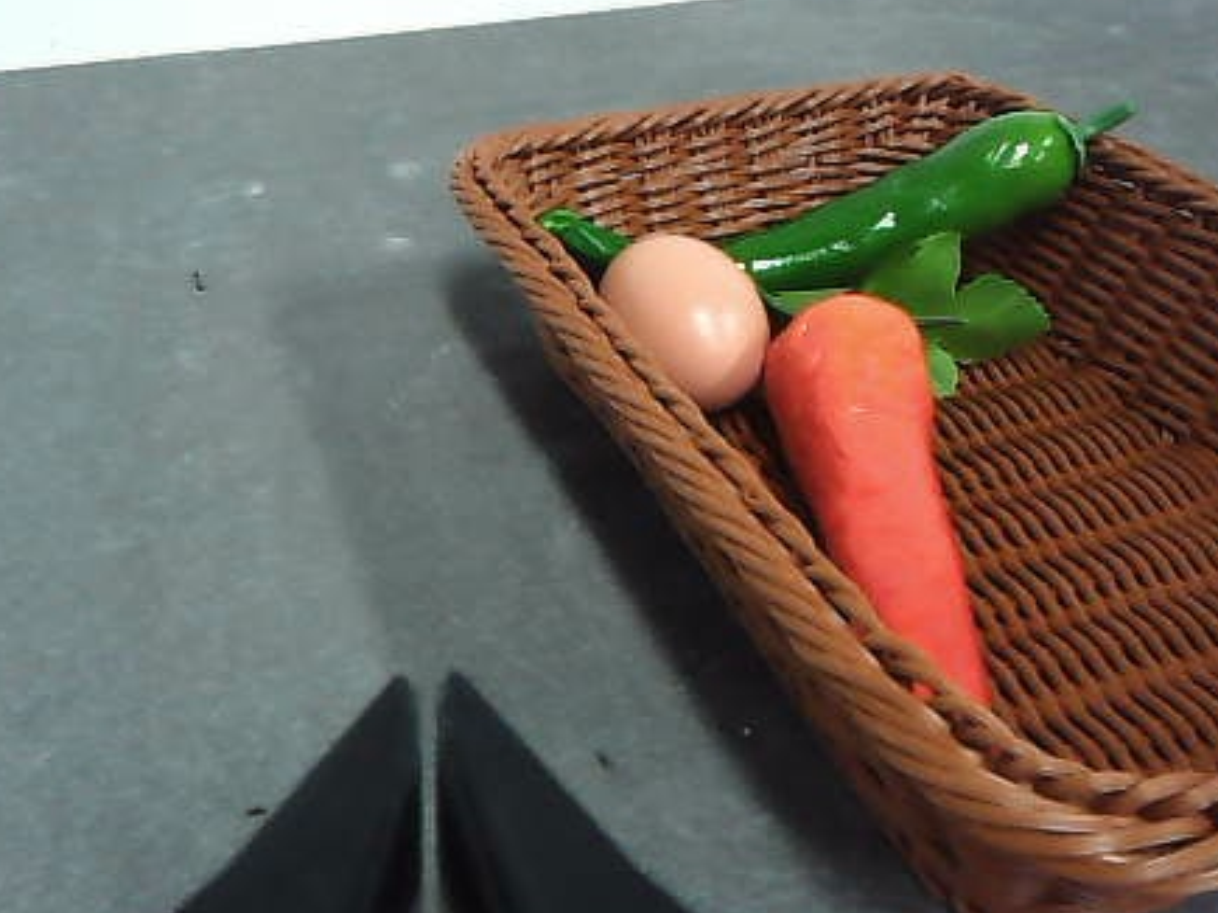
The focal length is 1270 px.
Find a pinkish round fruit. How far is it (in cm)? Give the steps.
Position in the image: (684, 315)
Edges: (626, 250), (760, 373)
Apparent span = sqrt((760 - 626)^2 + (373 - 250)^2) = 182 px
Real span ≈ 5.3 cm
Distance = focal length * real span / apparent span = 1270 * 5.3 / 182 = 37.0 cm
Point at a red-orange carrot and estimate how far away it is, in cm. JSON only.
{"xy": [877, 469], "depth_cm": 28.5}
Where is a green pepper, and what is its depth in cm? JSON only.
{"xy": [928, 203], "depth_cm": 38.6}
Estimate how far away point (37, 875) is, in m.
0.256
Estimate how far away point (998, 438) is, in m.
0.344
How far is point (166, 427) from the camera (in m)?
0.391
